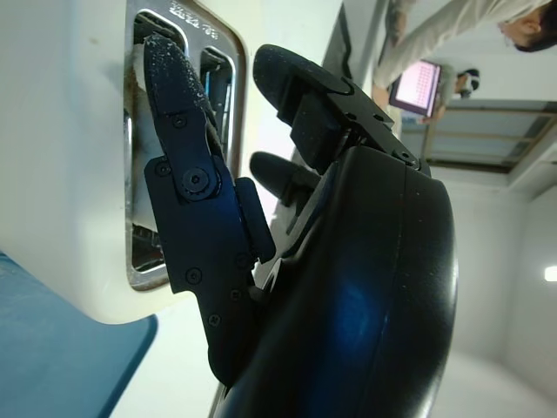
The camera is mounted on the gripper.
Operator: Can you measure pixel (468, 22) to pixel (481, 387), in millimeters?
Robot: 3749 mm
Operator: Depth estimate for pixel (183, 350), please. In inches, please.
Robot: 17.4 in
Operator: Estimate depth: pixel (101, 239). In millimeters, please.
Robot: 116 mm
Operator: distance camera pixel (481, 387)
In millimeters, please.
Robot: 2848 mm
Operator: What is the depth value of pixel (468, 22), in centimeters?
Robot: 86.9 cm
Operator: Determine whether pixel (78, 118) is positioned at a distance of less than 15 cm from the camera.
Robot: yep
